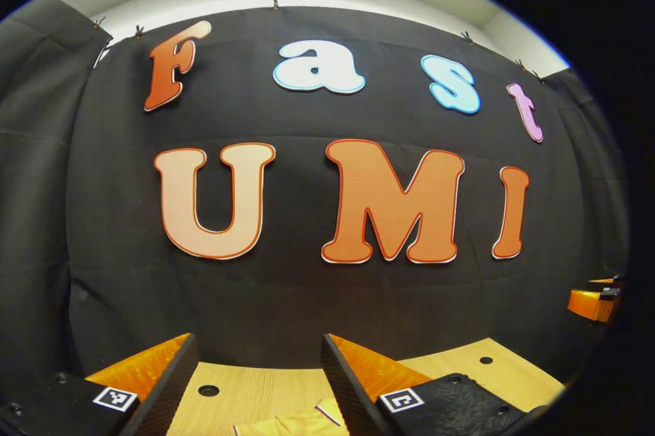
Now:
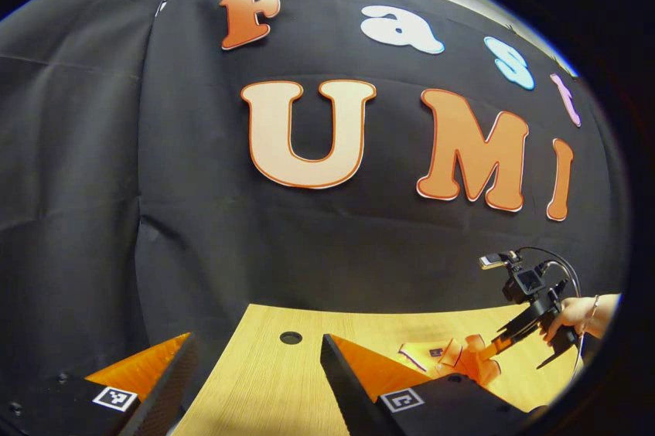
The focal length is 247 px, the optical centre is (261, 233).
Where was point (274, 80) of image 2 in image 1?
[182, 147]
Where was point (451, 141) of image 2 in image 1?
[360, 199]
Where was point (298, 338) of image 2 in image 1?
[216, 390]
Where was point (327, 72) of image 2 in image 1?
[229, 135]
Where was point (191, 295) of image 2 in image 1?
[121, 350]
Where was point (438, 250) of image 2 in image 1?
[356, 311]
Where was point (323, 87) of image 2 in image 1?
[224, 154]
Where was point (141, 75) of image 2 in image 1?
[71, 143]
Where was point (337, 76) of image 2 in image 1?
[239, 139]
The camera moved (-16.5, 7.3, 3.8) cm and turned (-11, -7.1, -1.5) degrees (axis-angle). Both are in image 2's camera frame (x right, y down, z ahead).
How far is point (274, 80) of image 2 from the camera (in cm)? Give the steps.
Same point in image 1: (182, 147)
Lens distortion: too large to triangulate
Depth: about 53.5 cm
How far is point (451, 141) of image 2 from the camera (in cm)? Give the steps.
Same point in image 1: (360, 199)
Lens distortion: too large to triangulate
Depth: about 42.6 cm
